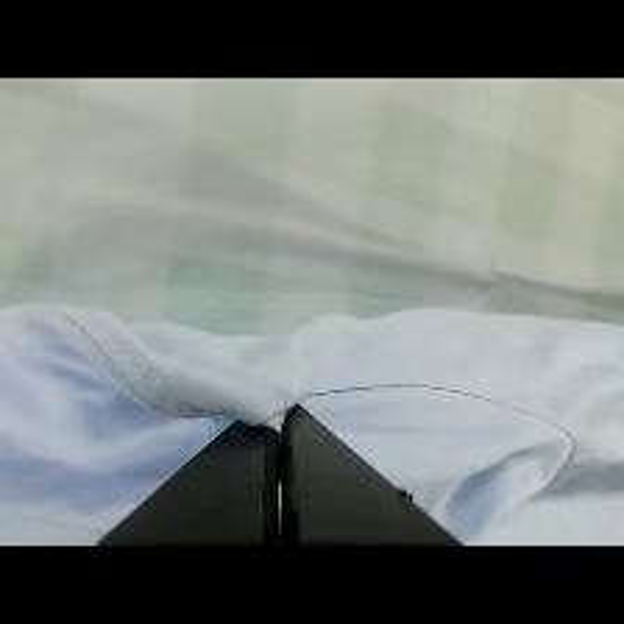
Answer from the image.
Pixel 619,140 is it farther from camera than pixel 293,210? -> Yes.
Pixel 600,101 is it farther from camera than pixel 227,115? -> Yes.
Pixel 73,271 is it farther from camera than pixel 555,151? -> No.
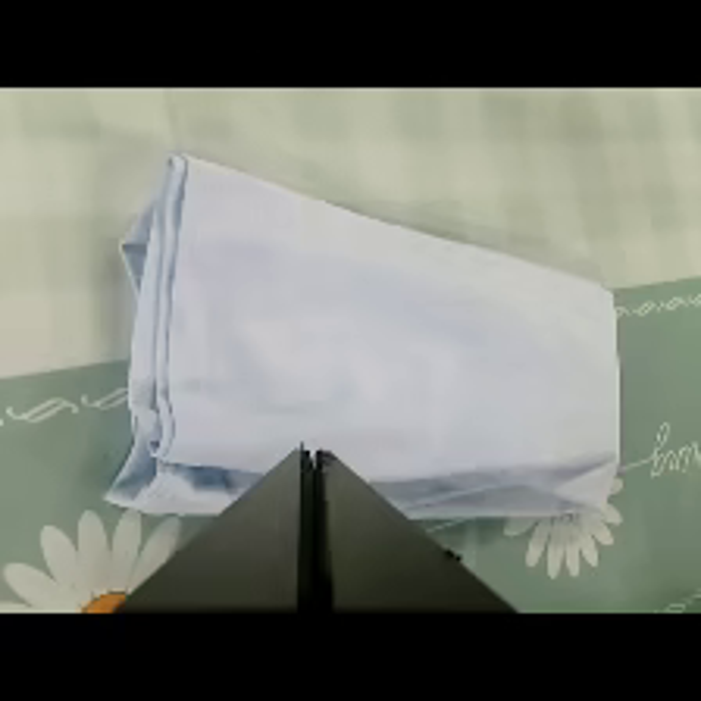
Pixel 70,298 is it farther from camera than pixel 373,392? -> No.
